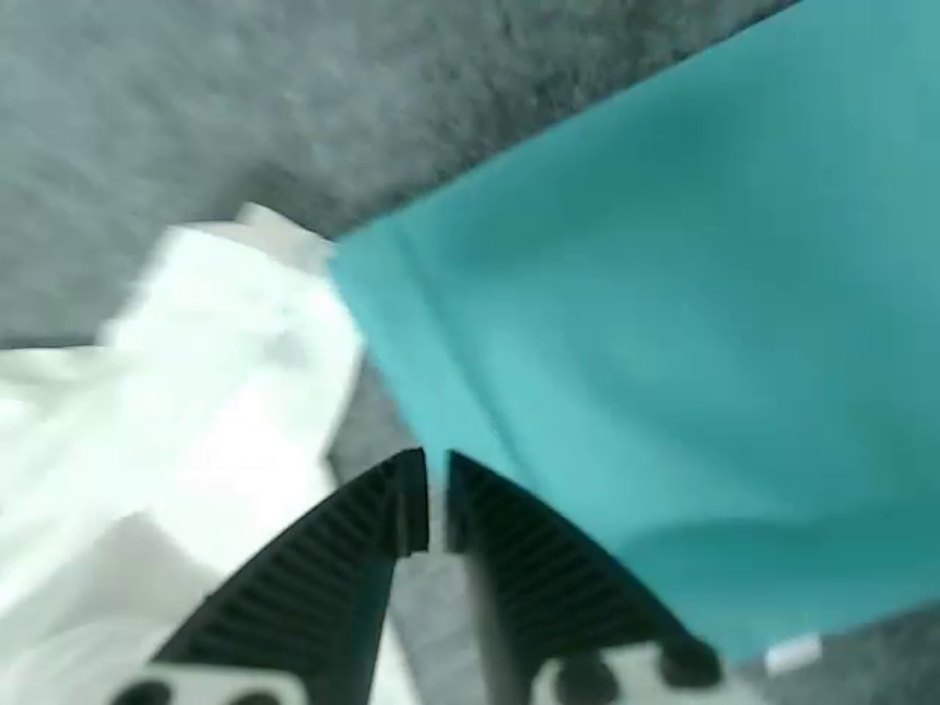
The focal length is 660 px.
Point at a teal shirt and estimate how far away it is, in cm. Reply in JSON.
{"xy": [661, 325], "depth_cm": 17.8}
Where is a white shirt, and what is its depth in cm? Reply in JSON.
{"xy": [193, 382], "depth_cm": 16.2}
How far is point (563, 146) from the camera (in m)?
0.174
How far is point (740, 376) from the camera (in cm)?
17.7
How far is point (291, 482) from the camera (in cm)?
18.9
